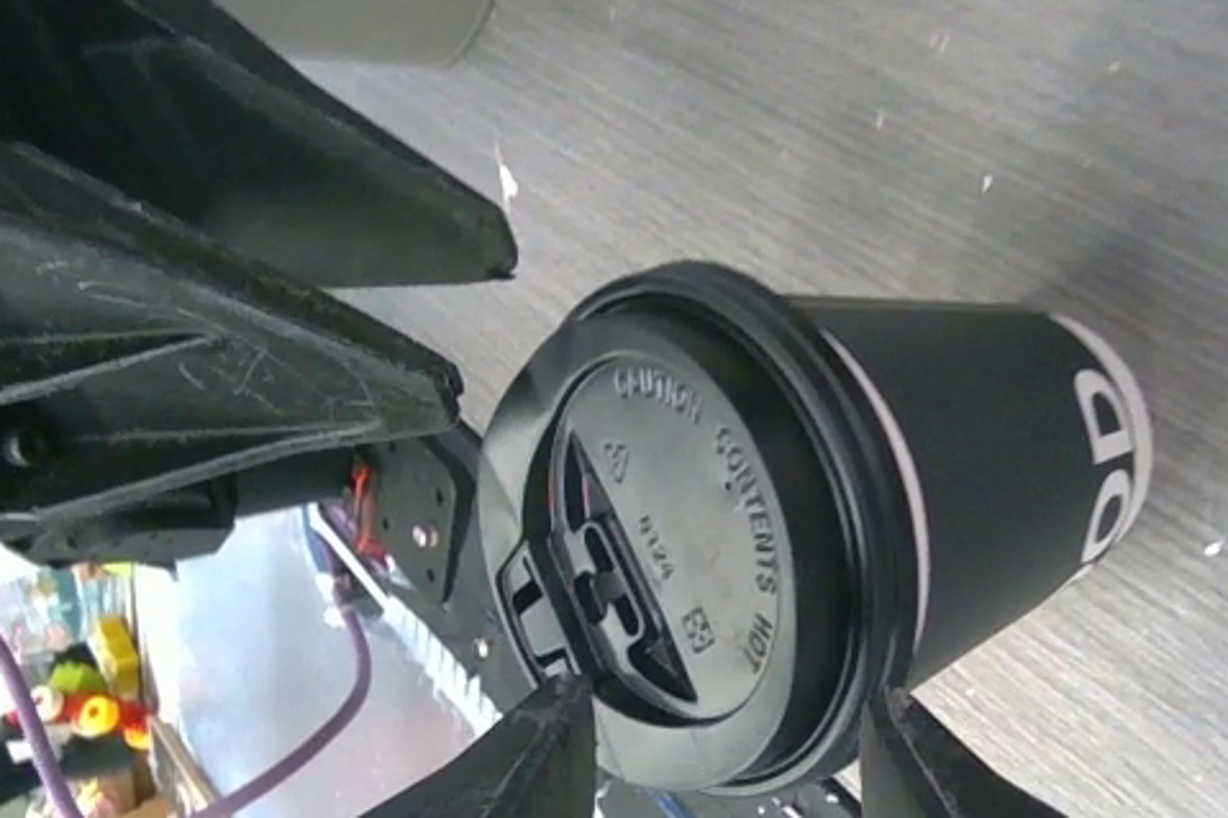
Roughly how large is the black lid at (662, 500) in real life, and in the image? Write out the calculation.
Real size ≈ 8.2 cm
Edges: (596, 301), (758, 788)
Apparent size = √((758 − 596)² + (788 − 301)²) = 513 px
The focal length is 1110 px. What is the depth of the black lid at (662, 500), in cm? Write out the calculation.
Depth = focal length × real size / apparent size = 1110 × 8.2 / 513 = 17.7 cm
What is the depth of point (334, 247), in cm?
19.9
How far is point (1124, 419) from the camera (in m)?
0.222
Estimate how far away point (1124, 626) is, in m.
0.250
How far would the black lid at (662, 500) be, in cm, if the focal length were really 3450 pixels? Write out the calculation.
Depth = focal length × real size / apparent size = 3450 × 8.2 / 513 = 55.1 cm
